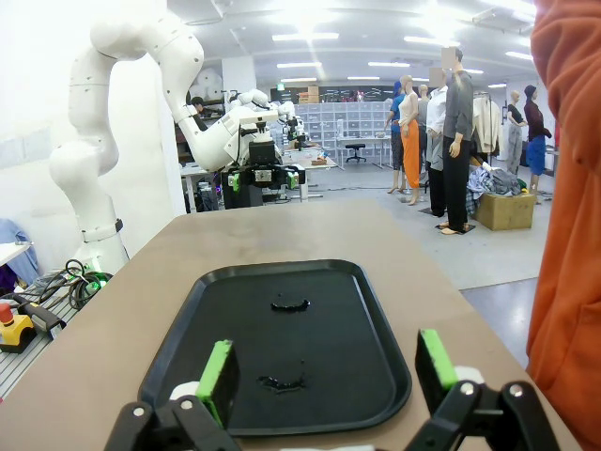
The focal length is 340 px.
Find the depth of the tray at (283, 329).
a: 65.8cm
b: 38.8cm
b
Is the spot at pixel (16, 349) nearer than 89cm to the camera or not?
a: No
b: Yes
b
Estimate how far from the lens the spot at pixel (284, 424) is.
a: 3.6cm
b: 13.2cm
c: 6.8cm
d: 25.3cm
d
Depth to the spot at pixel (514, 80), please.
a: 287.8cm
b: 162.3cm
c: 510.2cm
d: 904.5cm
c
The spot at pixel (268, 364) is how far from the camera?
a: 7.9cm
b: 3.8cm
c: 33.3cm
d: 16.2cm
c
